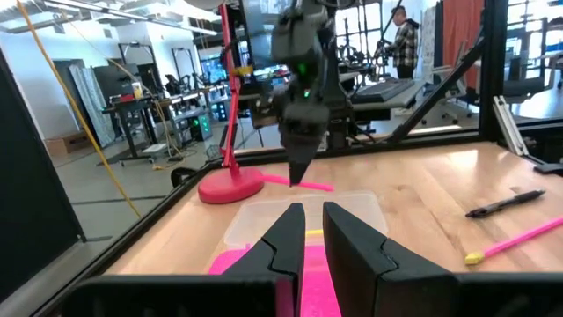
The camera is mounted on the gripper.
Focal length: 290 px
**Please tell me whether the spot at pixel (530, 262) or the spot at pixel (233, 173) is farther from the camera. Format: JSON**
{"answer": "spot at pixel (233, 173)"}

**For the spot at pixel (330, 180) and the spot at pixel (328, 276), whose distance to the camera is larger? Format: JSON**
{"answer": "spot at pixel (330, 180)"}

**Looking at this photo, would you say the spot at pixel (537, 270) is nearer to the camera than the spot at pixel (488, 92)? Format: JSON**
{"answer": true}

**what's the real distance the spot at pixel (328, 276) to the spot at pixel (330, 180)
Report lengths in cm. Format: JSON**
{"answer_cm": 30.5}

